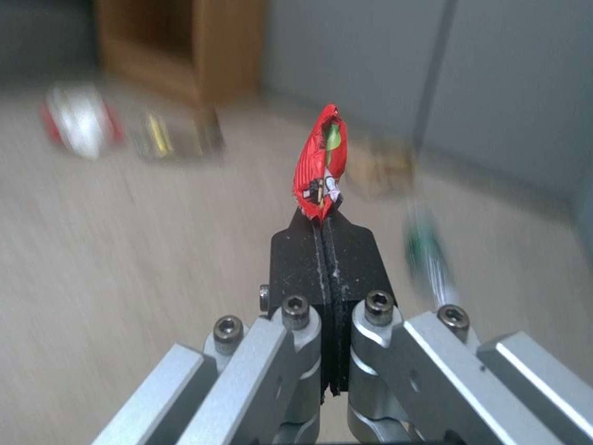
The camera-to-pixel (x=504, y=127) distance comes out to 80.8cm.
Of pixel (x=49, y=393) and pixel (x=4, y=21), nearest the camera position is pixel (x=49, y=393).
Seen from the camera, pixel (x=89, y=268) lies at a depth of 45.0cm.
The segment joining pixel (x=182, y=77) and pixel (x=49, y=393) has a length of 72.4cm.
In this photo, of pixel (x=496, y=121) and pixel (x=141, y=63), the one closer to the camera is pixel (x=496, y=121).
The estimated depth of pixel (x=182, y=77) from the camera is 91.4cm.
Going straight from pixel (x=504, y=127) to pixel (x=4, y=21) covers 118.5cm.
